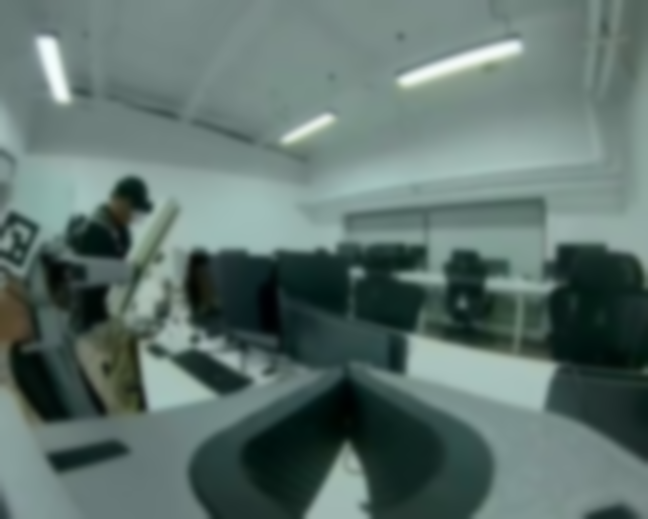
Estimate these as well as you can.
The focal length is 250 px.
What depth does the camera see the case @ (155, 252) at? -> 29 centimeters
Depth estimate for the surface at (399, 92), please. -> 299 centimeters
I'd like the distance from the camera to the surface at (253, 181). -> 473 centimeters
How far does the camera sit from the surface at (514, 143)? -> 236 centimeters
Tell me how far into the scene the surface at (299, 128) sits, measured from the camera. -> 332 centimeters
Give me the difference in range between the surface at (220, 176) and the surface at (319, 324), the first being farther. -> 340 centimeters
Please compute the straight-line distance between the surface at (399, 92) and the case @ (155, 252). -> 381 centimeters
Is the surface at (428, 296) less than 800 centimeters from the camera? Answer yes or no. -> yes
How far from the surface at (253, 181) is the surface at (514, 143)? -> 444 centimeters
